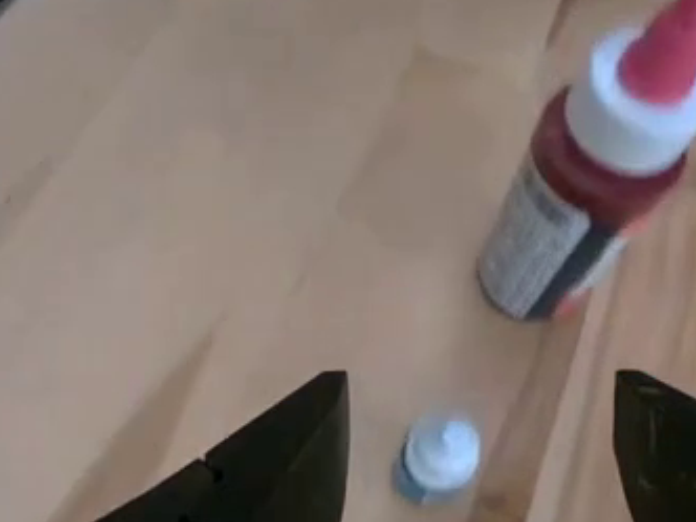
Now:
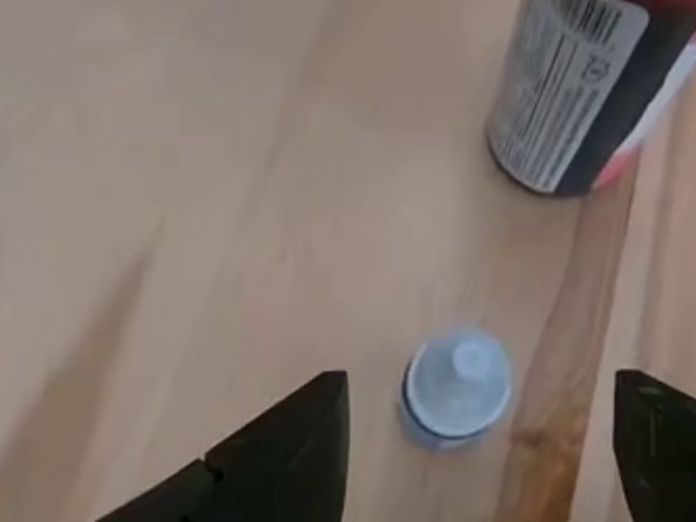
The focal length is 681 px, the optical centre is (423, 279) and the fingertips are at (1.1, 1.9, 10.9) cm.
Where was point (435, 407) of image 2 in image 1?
[423, 469]
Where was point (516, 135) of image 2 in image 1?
[499, 273]
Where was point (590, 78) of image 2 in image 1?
[551, 249]
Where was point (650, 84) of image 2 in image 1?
[591, 259]
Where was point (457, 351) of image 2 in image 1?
[444, 425]
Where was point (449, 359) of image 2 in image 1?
[438, 431]
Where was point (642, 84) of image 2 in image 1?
[586, 259]
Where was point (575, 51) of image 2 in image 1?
[543, 230]
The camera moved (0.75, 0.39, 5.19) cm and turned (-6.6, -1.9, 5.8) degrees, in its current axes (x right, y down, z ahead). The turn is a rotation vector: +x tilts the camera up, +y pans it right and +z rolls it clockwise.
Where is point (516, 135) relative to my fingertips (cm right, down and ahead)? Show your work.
Match in image 1: (499, 273)
Lens distortion: small
Corrected for the turn = (499, 273) rotated by (6.6, 1.9, -5.8) degrees = (518, 185)
Parallax in y = 185 − 135 = 50 px
Pixels from centre = 185 − 279 = -94 px
Depth = (focal length × move down − pixels from centre × move ahead) ÷ parallax = (681 × 0.39 − (-94) × 5.19) ÷ 50 = (265.59 − (-487.86)) ÷ 50 = 753.45 ÷ 50 = 15.1 cm
Right of the camera = (x − centre x) × depth ÷ focal length = (516 − 423) × 15.1 ÷ 681 = 2.1 cm
Down from the camera = (y − centre y) × depth ÷ focal length = (135 − 279) × 15.1 ÷ 681 = -3.2 cm
Offset = (right, down, depth) − fingertips = (2.1, -3.2, 15.1) − (1.1, 1.9, 10.9) = (1.0, -5.1, 4.2) cm
Between the fingers? no
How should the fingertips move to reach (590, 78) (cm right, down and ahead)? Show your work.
Match in image 1: (551, 249)
Lens distortion: small
Corrected for the turn = (551, 249) rotated by (6.6, 1.9, -5.8) degrees = (569, 155)
Parallax in y = 155 − 78 = 77 px
Pixels from centre = 155 − 279 = -124 px
Depth = (focal length × move down − pixels from centre × move ahead) ÷ parallax = (681 × 0.39 − (-124) × 5.19) ÷ 77 = (265.59 − (-643.56)) ÷ 77 = 909.15 ÷ 77 = 11.8 cm
Right of the camera = (x − centre x) × depth ÷ focal length = (590 − 423) × 11.8 ÷ 681 = 2.9 cm
Down from the camera = (y − centre y) × depth ÷ focal length = (78 − 279) × 11.8 ÷ 681 = -3.5 cm
Offset = (right, down, depth) − fingertips = (2.9, -3.5, 11.8) − (1.1, 1.9, 10.9) = (1.8, -5.4, 0.9) cm
Between the fingers? no
